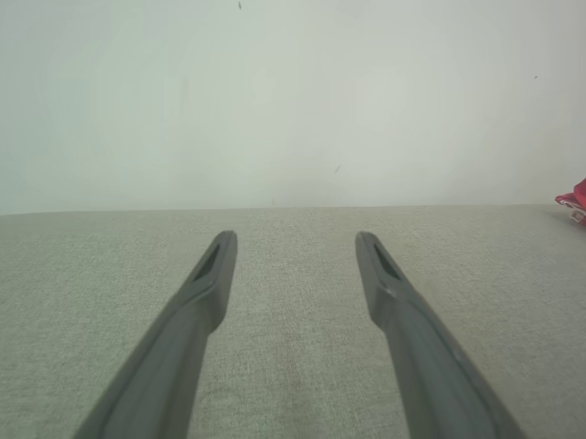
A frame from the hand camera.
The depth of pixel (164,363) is 6.1 cm.
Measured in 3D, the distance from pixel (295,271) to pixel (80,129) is 43.8 cm.
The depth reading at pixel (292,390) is 16.5 cm.
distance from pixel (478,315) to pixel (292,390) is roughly 16.2 cm
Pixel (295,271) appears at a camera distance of 25.8 cm.
